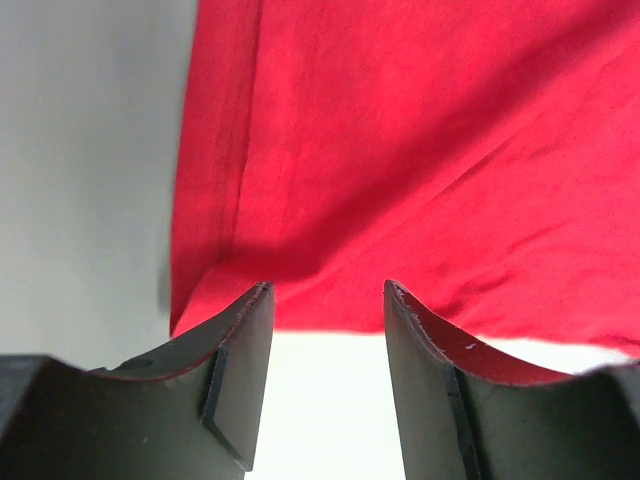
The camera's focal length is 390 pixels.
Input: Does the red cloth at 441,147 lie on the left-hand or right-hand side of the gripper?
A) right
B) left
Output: A
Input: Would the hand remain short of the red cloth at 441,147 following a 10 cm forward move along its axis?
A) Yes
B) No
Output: B
